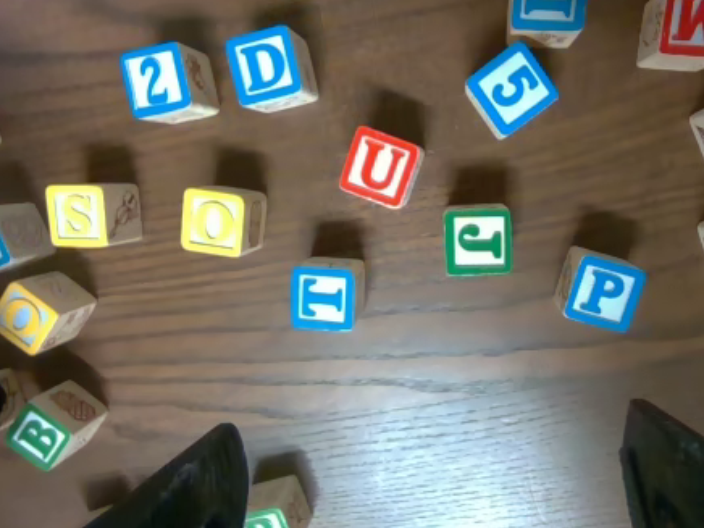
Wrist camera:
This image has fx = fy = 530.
- Before the grasp: does the yellow-faced cube at (x=223, y=210) fit within a 20 millimeters grip aperture? Answer in JSON.
- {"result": false}
